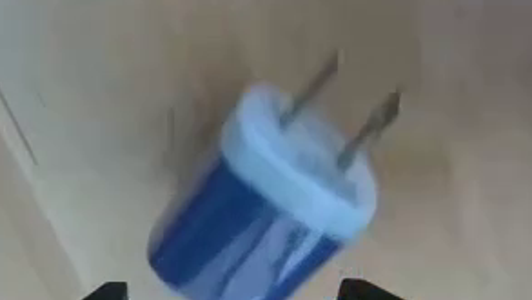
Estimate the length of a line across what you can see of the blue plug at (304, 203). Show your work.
Actual span: about 2.8 cm
Edges: (218, 149), (356, 236)
Span in pixels = sqrt((356 - 218)^2 + (236 - 149)^2) = 163 px
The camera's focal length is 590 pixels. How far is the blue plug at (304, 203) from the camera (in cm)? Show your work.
Depth = focal length * actual span / span in pixels = 590 * 2.8 / 163 = 10.1 cm
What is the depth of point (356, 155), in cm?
11.6
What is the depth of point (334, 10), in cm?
11.0
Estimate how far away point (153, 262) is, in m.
0.112
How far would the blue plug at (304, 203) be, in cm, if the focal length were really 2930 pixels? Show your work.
Depth = focal length * actual span / span in pixels = 2930 * 2.8 / 163 = 50.3 cm
